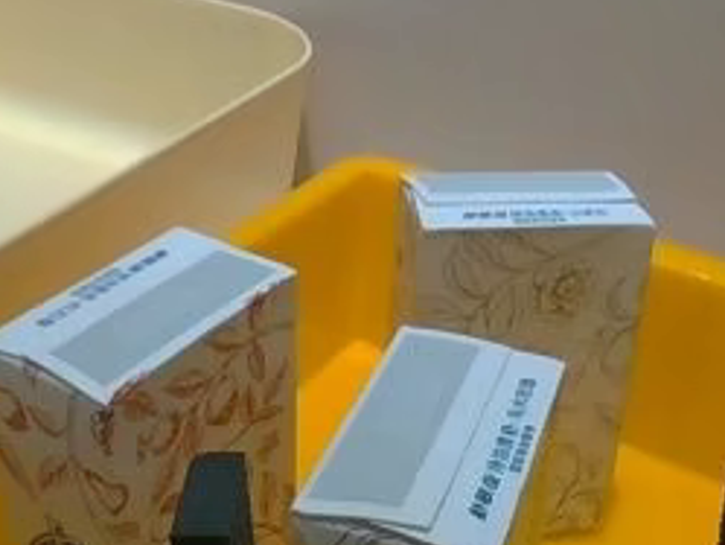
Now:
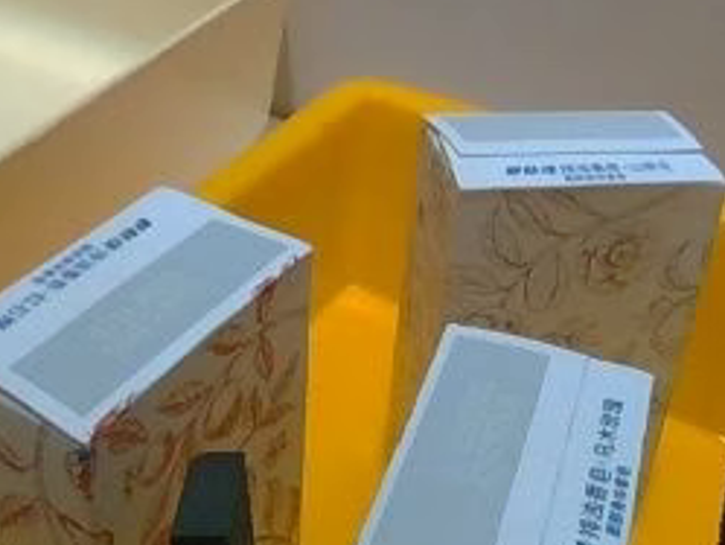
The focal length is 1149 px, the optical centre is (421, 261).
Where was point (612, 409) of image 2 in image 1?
[527, 385]
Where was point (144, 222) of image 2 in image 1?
[161, 253]
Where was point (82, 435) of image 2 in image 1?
[104, 399]
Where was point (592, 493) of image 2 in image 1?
[501, 443]
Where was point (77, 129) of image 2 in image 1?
[115, 196]
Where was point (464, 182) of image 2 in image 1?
[428, 224]
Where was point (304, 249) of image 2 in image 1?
[289, 272]
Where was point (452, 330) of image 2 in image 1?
[404, 331]
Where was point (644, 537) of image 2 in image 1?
out of view
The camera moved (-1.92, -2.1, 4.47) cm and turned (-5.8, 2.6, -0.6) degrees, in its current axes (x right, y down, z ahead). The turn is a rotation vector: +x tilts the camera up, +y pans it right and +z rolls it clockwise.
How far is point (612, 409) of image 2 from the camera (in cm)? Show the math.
Match in image 1: (527, 385)
Lens distortion: small
With the camera's turn undone = (527, 385) rotated by (5.8, -2.6, 0.6) degrees = (473, 269)
Parallax in y = 269 − 409 = -140 px
Pixels from centre = 269 − 261 = 8 px
Depth = (focal length × move down − pixels from centre × move ahead) ÷ parallax = (1149 × (-2.1) − 8 × 4.47) ÷ (-140) = (-2412.9 − 35.76) ÷ (-140) = -2448.66 ÷ (-140) = 17.5 cm
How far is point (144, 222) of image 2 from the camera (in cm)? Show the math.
Match in image 1: (161, 253)
Lens distortion: small
With the camera's turn undone = (161, 253) rotated by (5.8, -2.6, 0.6) degrees = (105, 132)
Parallax in y = 132 − 222 = -90 px
Pixels from centre = 132 − 261 = -129 px
Depth = (focal length × move down − pixels from centre × move ahead) ÷ parallax = (1149 × (-2.1) − (-129) × 4.47) ÷ (-90) = (-2412.9 − (-576.63)) ÷ (-90) = -1836.27 ÷ (-90) = 20.4 cm
